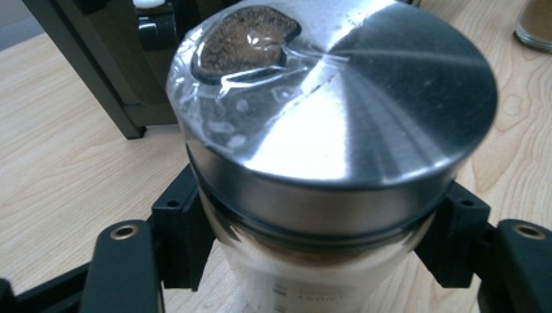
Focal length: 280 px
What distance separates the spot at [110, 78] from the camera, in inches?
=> 5.3 in, roughly.
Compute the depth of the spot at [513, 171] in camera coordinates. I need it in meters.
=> Depth: 0.133 m.
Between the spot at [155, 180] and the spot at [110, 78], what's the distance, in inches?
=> Straight line: 2.1 in.
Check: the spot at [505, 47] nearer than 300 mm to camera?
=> Yes
